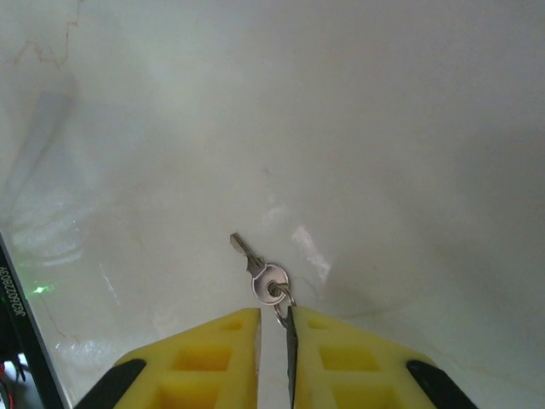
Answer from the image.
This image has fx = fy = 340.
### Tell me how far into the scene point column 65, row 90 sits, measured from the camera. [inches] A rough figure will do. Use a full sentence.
Point column 65, row 90 appears at a camera distance of 7 inches.

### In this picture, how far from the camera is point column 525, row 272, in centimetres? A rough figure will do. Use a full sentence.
The depth of point column 525, row 272 is 8 centimetres.

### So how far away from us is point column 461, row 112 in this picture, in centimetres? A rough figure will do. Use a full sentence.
The z-distance from the camera to point column 461, row 112 is 8 centimetres.

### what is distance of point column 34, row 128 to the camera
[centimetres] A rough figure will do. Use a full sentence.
The camera is separated from point column 34, row 128 by 21 centimetres.

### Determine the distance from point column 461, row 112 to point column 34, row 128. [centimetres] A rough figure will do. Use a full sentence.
Going straight from point column 461, row 112 to point column 34, row 128 covers 24 centimetres.

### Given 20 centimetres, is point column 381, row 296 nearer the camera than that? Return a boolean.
True

